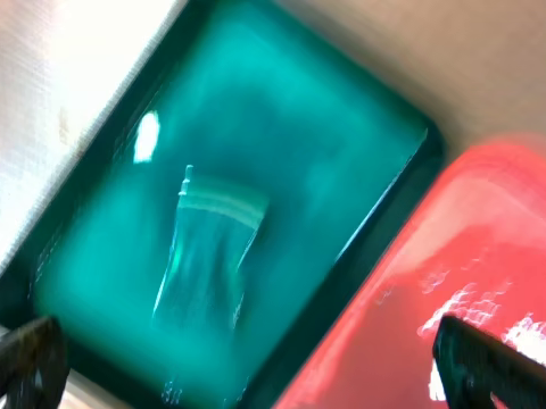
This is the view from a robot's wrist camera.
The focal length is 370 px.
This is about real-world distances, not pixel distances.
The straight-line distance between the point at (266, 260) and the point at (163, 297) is 8 cm.
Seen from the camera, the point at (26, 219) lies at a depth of 25 cm.
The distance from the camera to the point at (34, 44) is 24 cm.
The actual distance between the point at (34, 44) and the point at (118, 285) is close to 18 cm.
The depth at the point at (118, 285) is 25 cm.
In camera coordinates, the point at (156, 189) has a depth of 25 cm.
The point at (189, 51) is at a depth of 25 cm.
